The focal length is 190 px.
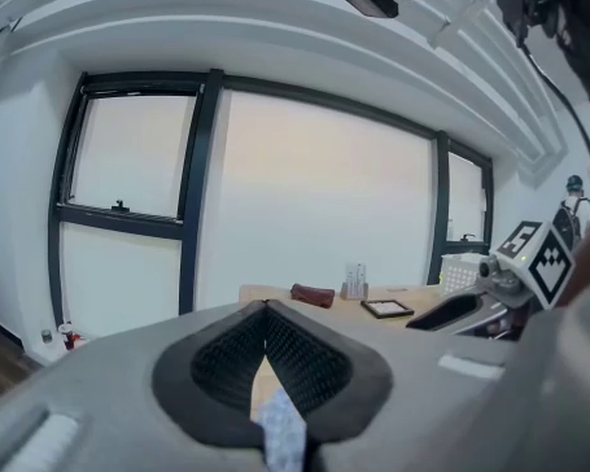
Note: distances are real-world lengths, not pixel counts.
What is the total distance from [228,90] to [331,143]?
27.11 inches

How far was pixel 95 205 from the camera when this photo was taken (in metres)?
0.78

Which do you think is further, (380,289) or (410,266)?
(410,266)

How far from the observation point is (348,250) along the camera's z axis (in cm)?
121.5

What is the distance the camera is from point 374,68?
76.2cm

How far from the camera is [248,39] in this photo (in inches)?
23.03

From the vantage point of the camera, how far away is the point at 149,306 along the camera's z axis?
3.016ft

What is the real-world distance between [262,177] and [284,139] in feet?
0.84

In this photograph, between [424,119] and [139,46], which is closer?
[139,46]

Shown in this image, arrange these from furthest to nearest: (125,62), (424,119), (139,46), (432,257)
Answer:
(432,257), (424,119), (125,62), (139,46)

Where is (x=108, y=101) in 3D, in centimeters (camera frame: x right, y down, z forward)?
(-109.7, -77.7, 67.6)

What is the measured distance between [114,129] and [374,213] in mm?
1677

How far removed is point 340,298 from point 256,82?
1.16 meters

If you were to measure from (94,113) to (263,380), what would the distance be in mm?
1544

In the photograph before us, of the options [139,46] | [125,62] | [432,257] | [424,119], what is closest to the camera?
[139,46]

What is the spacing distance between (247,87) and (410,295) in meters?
1.33

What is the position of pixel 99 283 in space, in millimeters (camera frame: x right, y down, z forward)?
(-1123, 325, 816)

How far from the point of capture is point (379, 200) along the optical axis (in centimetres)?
123.7

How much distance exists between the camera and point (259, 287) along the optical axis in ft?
2.45

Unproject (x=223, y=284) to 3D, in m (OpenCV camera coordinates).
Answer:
(-0.388, 0.278, 1.037)

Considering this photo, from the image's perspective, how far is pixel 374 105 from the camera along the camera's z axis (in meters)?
1.07

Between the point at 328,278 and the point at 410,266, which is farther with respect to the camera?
the point at 410,266

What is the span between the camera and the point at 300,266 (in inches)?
44.94
